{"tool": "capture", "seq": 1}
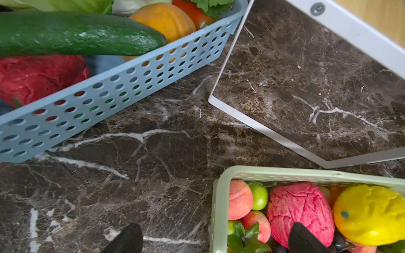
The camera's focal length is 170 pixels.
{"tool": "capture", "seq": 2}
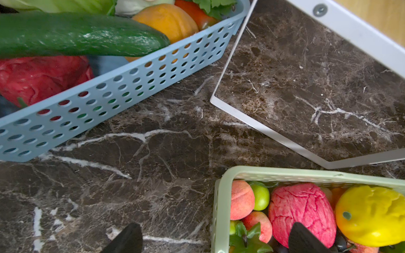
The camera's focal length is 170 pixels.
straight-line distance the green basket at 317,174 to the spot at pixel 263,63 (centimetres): 19
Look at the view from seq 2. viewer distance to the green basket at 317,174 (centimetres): 15
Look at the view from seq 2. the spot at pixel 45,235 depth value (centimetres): 18
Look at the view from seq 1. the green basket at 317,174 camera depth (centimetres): 15
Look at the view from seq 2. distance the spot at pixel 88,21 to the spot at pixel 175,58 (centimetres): 8
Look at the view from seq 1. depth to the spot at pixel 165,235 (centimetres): 19
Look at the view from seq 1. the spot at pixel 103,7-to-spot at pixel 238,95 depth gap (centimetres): 8
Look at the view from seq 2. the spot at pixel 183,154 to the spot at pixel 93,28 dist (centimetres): 14
